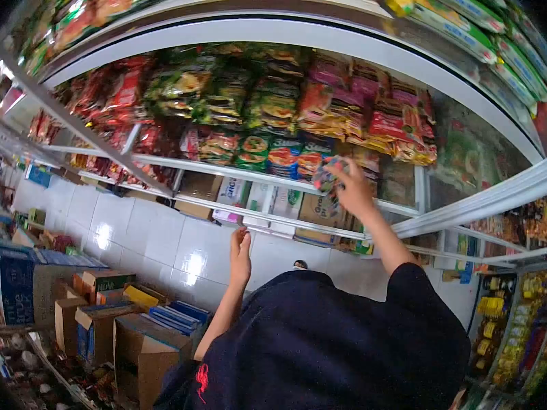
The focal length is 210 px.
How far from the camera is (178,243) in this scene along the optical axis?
130.9 cm

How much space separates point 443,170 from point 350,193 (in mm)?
306

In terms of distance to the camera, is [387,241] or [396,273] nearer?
[396,273]

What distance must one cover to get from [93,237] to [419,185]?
2.065m

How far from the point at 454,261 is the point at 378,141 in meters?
1.159

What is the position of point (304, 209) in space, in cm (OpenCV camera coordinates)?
(14.8, 1.9, 99.8)

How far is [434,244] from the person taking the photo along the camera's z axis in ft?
3.040

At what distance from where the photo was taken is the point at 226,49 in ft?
1.234

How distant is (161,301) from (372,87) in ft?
4.378

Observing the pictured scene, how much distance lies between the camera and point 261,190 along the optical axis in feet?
3.286

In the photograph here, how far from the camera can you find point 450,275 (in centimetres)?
110.8

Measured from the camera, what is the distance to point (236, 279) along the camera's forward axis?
1.270 feet

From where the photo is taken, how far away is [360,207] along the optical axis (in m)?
0.388

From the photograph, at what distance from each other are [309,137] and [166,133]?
0.590m

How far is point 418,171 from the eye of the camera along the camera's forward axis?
47.6cm

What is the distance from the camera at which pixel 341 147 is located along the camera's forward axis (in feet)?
2.573

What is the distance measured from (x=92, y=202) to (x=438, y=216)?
2212 millimetres

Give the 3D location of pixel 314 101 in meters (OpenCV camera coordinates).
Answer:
(0.089, -0.225, 0.410)

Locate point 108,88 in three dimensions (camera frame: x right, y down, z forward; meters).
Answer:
(-0.487, -0.351, 0.405)
